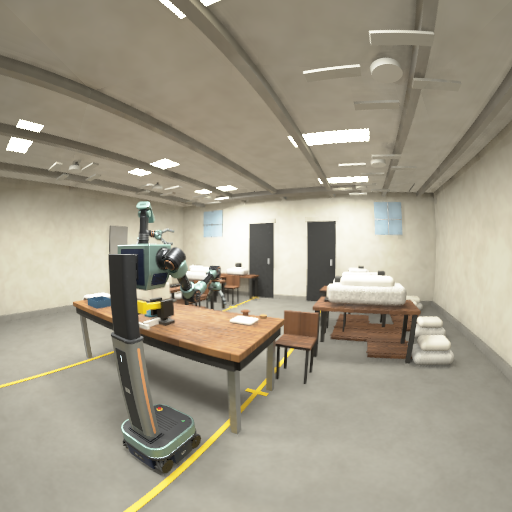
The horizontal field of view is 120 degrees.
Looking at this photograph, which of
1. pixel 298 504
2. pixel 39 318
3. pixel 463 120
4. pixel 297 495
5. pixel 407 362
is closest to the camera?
pixel 298 504

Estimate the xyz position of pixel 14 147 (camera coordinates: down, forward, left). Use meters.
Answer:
(-1.609, 2.063, 3.582)

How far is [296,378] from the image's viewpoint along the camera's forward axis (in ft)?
8.141

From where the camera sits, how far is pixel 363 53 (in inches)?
51.54

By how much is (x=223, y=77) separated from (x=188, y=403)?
9.910 ft

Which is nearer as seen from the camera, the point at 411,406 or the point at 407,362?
the point at 411,406

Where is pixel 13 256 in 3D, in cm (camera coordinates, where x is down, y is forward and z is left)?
(1.0, 330.1, 509.3)

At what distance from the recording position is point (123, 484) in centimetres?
86.9

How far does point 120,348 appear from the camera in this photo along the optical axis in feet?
3.708

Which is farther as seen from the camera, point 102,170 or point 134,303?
point 102,170

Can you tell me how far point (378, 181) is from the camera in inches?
190.88

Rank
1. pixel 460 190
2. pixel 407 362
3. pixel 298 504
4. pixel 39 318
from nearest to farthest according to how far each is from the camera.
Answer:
pixel 298 504, pixel 407 362, pixel 460 190, pixel 39 318

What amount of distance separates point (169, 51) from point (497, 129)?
146.76 inches

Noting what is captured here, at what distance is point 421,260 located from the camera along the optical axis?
17.566ft

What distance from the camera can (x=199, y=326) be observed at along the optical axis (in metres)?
2.011

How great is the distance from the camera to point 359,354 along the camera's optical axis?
9.794ft

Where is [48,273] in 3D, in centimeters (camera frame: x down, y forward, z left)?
(39.8, 412.0, 472.1)

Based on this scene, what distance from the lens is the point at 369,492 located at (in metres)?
0.851

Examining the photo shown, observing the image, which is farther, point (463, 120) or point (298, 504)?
point (463, 120)

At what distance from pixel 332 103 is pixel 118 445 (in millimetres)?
3652

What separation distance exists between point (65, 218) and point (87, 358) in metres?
3.772

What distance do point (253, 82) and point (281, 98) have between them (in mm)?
515

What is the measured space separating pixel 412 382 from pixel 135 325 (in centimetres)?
273.0
